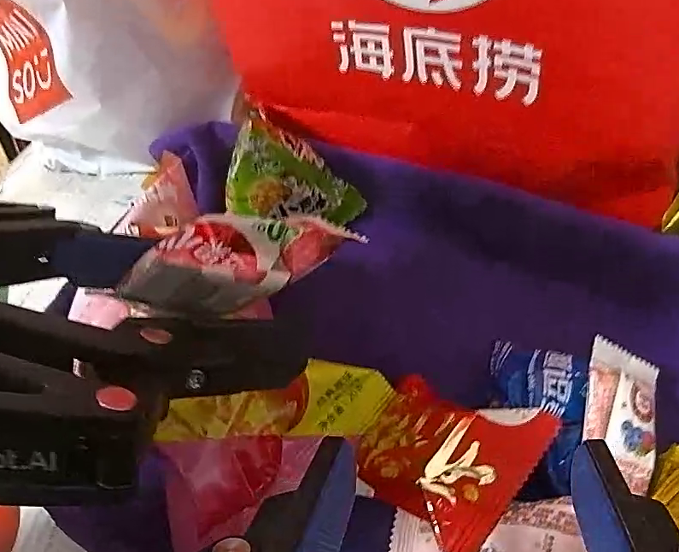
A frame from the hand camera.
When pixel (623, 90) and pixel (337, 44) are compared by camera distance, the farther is pixel (337, 44).
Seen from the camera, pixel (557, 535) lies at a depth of 12.8 centimetres.
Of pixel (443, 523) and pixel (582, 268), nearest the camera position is pixel (443, 523).
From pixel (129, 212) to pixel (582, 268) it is 20.0 centimetres.
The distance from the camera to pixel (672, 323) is 18.4 centimetres.
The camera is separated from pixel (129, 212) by 22.3 centimetres.
